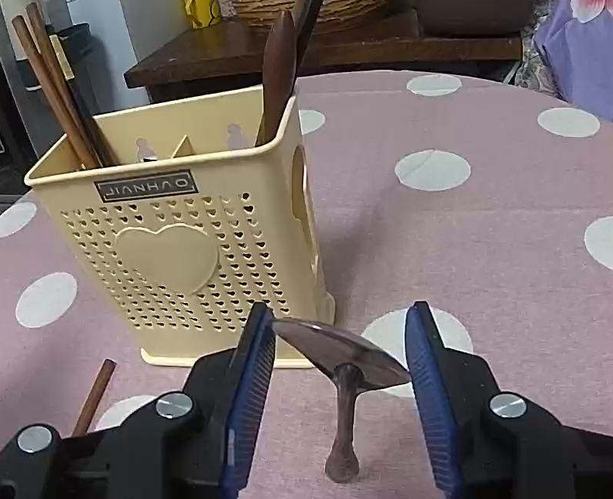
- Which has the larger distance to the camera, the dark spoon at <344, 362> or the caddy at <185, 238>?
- That's the caddy.
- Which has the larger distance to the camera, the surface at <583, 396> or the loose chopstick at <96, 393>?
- That's the loose chopstick at <96, 393>.
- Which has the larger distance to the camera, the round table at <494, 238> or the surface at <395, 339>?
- That's the round table at <494, 238>.
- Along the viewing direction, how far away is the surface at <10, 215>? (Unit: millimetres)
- I'd say 525 millimetres.
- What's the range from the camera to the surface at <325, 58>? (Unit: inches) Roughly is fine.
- 31 inches.
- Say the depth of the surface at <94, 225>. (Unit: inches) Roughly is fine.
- 9 inches or so.
